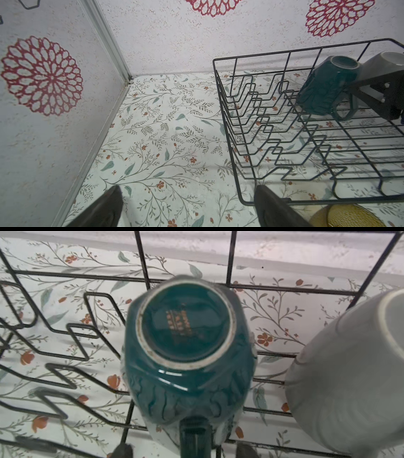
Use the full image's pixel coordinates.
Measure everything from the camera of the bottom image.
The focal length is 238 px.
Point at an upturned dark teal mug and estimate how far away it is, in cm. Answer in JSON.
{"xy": [185, 373], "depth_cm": 10.1}
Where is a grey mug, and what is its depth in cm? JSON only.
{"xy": [381, 379], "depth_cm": 11.9}
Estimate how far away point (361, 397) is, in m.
0.131
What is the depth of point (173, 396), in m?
0.102
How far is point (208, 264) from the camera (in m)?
0.328
